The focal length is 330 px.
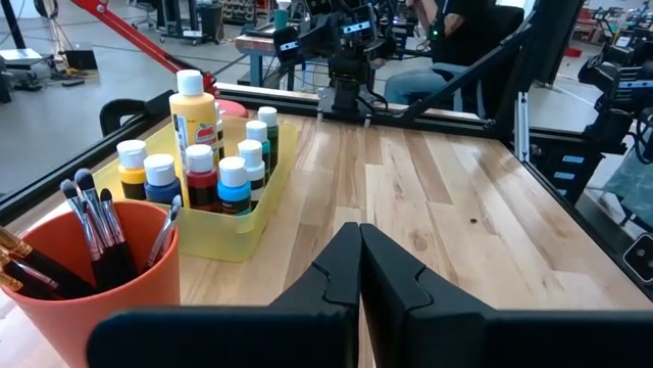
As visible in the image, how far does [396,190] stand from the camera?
518mm

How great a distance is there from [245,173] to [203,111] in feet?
0.31

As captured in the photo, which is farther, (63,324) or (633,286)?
(633,286)

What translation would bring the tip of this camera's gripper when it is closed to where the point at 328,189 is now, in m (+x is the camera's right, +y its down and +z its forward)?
(-0.011, -0.015, 0.392)

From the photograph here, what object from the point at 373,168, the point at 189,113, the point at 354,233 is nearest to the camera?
the point at 354,233

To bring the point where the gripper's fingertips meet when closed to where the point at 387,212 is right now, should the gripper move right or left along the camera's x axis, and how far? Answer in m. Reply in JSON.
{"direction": "right", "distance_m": 0.072}

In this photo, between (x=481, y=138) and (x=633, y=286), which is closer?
(x=633, y=286)

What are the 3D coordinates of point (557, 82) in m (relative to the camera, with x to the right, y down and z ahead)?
(3.350, -1.523, 4.783)

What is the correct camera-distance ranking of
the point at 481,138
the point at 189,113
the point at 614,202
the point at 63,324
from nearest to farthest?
the point at 63,324, the point at 189,113, the point at 481,138, the point at 614,202

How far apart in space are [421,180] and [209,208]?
1.137ft

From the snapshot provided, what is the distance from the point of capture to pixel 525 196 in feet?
1.78

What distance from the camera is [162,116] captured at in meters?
0.65

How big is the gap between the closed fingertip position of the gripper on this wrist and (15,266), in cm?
18.4

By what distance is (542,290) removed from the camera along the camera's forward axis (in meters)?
0.36

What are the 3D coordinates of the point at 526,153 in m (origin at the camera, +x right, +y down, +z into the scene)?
(0.407, -0.067, 0.674)

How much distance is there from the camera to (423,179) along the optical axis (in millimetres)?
561

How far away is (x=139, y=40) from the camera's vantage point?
54.3 cm

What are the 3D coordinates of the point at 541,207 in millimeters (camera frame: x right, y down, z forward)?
(336, 32, 519)

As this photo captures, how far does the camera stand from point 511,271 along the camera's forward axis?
1.269ft

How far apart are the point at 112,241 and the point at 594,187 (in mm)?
3175

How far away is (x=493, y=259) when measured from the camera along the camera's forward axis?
401 mm

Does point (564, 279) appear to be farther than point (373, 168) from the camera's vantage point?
No

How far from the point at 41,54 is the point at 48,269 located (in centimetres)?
451.5

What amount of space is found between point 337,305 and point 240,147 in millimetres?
330

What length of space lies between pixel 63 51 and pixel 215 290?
14.416 ft

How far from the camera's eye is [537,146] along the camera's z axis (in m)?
0.76

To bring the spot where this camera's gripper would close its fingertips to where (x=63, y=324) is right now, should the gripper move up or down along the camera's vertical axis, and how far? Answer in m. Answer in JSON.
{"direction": "down", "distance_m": 0.049}
